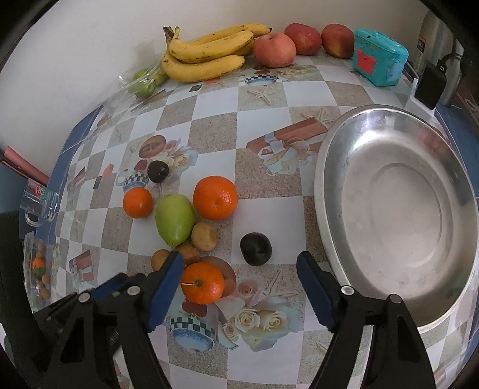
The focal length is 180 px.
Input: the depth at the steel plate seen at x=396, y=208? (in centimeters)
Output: Approx. 13.2 cm.
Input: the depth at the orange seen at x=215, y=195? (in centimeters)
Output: Approx. 14.9 cm.
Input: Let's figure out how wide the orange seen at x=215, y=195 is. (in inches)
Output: Approx. 1.5 in.
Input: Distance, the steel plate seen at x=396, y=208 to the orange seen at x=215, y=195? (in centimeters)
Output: Approx. 17.8 cm.
